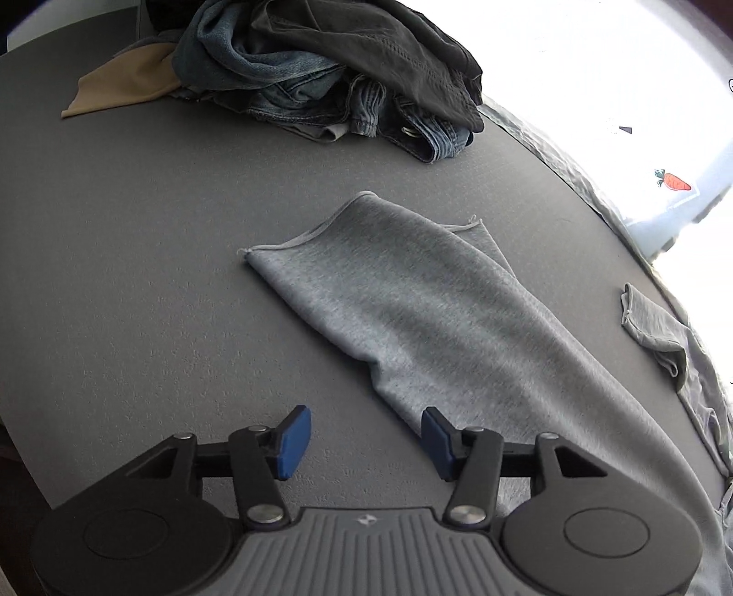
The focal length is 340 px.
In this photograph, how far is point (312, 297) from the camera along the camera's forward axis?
0.197m

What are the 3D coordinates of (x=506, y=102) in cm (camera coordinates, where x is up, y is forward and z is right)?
(44.6, 51.0, 27.3)

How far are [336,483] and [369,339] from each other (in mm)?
81

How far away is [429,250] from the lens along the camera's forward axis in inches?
8.16

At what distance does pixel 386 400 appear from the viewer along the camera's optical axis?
18.5 centimetres

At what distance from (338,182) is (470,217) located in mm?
131

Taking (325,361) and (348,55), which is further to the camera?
(348,55)

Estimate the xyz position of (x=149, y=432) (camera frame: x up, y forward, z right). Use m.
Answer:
(-0.049, 0.140, -0.107)

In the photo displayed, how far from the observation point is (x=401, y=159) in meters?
0.320

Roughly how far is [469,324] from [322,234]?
111 millimetres

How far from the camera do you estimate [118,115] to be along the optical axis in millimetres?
234

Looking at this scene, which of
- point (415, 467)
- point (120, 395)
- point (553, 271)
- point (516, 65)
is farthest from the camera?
point (516, 65)

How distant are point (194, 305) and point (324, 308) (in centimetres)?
7.6

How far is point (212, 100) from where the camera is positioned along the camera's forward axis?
10.91 inches

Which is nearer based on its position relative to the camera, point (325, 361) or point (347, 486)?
point (347, 486)

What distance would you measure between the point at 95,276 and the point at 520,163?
55.0 centimetres

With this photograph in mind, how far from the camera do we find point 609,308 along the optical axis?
0.336m

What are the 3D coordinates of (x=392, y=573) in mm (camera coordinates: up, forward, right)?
(-39, 46, 4)

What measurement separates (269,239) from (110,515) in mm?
196

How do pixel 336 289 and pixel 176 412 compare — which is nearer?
pixel 176 412

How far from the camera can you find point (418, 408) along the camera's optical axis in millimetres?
182

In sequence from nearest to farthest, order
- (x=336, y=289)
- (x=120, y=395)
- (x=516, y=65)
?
(x=120, y=395) → (x=336, y=289) → (x=516, y=65)

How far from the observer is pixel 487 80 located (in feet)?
1.649
